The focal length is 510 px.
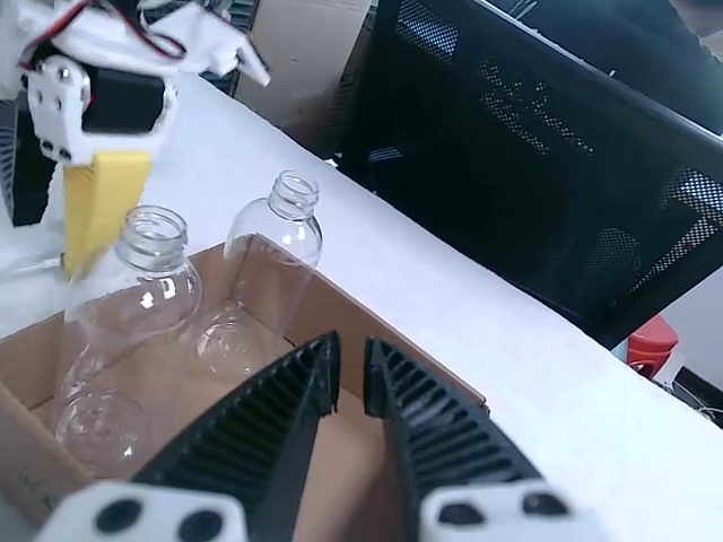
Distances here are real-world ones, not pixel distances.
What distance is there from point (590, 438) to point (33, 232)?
0.378 meters

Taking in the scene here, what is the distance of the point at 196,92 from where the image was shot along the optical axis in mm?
561

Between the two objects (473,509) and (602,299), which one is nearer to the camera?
(473,509)

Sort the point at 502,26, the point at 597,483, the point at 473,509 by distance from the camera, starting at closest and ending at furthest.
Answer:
the point at 473,509 → the point at 597,483 → the point at 502,26

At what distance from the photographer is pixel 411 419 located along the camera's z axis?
0.099m

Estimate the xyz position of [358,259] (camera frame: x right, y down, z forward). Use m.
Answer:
(0.002, -0.004, 0.422)

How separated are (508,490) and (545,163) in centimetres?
50.8

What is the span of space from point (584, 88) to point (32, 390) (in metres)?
0.492

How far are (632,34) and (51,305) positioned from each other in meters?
0.620

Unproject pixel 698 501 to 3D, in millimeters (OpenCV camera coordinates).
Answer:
(227, 158, 338)

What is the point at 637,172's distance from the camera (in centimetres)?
50.2

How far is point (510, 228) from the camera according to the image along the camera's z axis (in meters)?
0.585

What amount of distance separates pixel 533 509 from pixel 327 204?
1.365 feet

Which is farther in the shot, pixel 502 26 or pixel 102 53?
pixel 502 26

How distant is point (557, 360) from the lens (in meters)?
0.416

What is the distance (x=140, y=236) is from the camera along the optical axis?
161mm

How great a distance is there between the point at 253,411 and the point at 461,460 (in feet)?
0.135

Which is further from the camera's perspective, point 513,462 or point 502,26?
point 502,26

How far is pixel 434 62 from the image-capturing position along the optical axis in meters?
0.541

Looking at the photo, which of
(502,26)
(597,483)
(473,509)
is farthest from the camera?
(502,26)

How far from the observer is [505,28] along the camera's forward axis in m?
0.496

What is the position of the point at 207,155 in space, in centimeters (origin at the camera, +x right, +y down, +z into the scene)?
(-13.3, -9.8, 46.0)

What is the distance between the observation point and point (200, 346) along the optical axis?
25.9 centimetres
